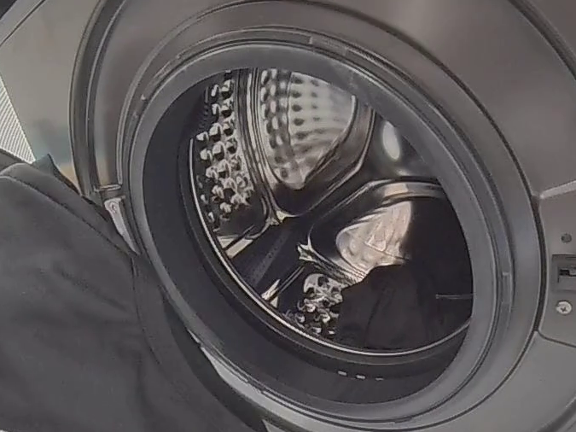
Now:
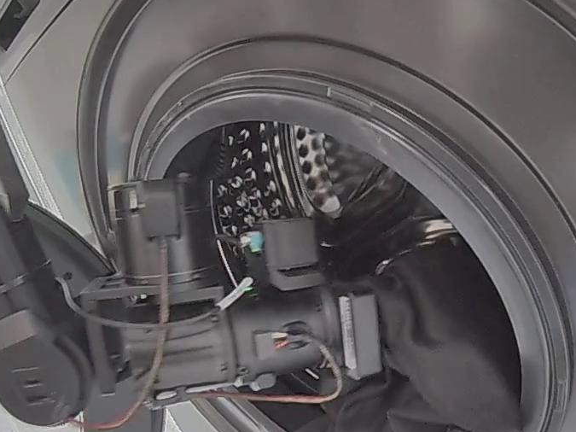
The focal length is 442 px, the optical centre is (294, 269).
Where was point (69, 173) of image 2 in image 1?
[57, 134]
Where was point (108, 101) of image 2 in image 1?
[105, 60]
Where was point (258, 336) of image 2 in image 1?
moved
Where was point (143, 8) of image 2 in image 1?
out of view
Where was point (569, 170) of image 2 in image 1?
[500, 94]
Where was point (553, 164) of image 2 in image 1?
[487, 90]
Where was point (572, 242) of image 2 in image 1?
[505, 153]
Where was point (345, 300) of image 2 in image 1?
moved
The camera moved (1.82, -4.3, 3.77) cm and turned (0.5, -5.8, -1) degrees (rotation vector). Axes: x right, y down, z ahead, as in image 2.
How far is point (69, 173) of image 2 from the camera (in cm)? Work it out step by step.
Same point in image 1: (57, 134)
Lens distortion: too large to triangulate
Depth by eye ≈ 37.1 cm
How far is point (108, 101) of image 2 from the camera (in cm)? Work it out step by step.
Same point in image 1: (105, 60)
Lens distortion: too large to triangulate
Depth by eye ≈ 28.4 cm
